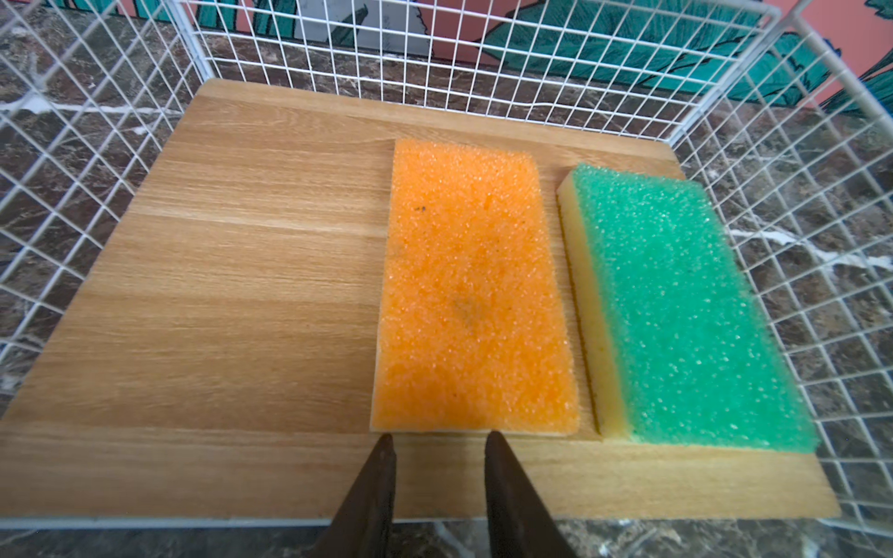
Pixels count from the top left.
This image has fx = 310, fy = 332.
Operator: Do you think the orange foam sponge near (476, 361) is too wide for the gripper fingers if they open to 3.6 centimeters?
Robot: yes
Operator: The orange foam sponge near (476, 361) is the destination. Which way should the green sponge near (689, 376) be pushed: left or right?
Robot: left
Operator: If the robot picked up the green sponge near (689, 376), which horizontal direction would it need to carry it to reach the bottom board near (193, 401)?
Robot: left
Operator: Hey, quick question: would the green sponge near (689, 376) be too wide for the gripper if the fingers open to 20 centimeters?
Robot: no
